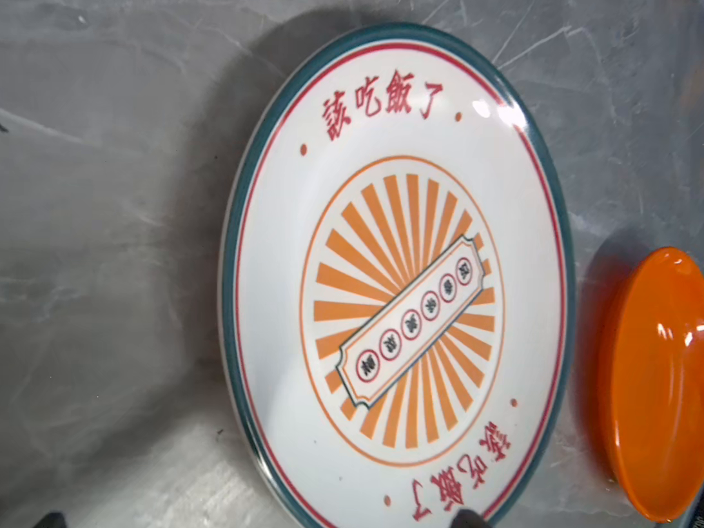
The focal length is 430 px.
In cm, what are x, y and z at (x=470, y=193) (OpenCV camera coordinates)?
(4.9, -2.8, 20.6)

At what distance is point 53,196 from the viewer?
0.333ft

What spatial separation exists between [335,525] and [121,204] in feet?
0.373

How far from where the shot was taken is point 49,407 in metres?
0.097

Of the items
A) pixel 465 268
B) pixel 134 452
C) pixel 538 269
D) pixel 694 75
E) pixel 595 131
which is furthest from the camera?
pixel 694 75

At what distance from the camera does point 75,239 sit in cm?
10.4

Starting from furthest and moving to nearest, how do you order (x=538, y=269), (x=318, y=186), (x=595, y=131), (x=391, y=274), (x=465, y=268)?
1. (x=595, y=131)
2. (x=538, y=269)
3. (x=465, y=268)
4. (x=391, y=274)
5. (x=318, y=186)

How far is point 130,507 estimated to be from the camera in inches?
4.30

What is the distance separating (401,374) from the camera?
6.91 inches

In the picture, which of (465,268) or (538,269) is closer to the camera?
(465,268)

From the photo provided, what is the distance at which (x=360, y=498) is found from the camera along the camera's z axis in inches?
5.94

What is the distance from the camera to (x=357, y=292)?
163mm

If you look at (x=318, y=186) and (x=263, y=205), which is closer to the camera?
(x=263, y=205)

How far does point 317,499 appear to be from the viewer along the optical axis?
13.4cm

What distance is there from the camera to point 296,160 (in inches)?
5.58

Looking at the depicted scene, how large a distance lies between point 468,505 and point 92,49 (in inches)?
7.91

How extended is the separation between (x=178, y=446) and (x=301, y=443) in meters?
0.039

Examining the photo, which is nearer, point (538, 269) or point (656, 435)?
point (538, 269)

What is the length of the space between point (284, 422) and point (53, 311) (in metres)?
0.074

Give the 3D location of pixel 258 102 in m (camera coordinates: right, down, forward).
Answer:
(-0.033, -0.050, 0.145)

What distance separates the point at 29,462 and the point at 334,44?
0.145 m

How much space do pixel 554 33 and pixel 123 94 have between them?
0.781ft

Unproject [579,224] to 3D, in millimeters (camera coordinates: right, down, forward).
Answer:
(124, -20, 280)
